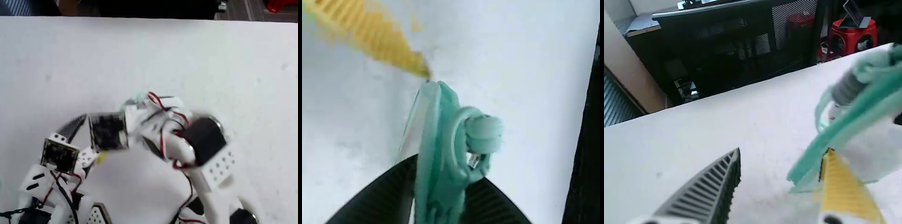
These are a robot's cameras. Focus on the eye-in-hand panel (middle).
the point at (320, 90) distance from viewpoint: 269 mm
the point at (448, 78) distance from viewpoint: 349 mm
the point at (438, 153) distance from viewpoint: 113 mm
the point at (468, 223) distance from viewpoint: 93 mm
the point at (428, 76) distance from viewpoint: 333 mm
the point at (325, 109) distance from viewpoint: 274 mm
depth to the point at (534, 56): 430 mm
